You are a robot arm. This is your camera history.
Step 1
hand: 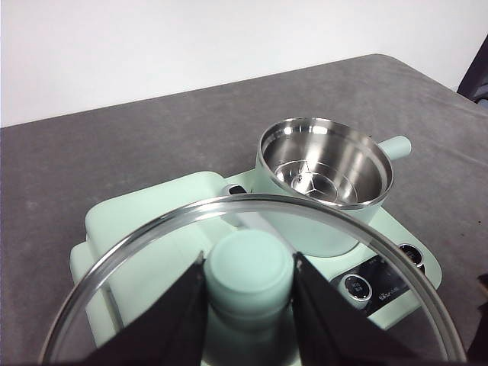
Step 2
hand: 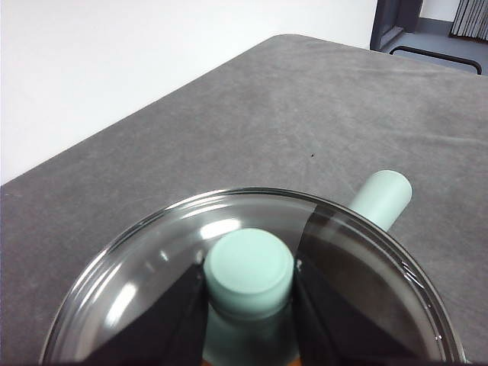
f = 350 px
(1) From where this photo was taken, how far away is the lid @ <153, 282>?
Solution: approx. 17.1 centimetres
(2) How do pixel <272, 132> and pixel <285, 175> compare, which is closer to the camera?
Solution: pixel <285, 175>
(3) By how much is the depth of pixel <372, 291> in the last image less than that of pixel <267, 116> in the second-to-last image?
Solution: 53.4 centimetres
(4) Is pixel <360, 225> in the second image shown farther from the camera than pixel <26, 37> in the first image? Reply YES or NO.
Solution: NO
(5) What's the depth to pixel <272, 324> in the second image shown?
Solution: approx. 11.1 centimetres
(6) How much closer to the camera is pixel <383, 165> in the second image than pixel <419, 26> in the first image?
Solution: 59.8 centimetres
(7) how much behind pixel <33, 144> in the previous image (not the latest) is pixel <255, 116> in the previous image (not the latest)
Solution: approx. 14.1 centimetres
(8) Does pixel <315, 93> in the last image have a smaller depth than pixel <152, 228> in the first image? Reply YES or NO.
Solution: NO
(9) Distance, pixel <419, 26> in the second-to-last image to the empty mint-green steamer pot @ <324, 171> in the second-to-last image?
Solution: approx. 84.1 centimetres
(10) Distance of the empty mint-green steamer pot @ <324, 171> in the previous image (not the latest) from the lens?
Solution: approx. 46.1 centimetres
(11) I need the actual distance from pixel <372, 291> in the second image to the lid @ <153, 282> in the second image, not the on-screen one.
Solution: approx. 10.7 centimetres
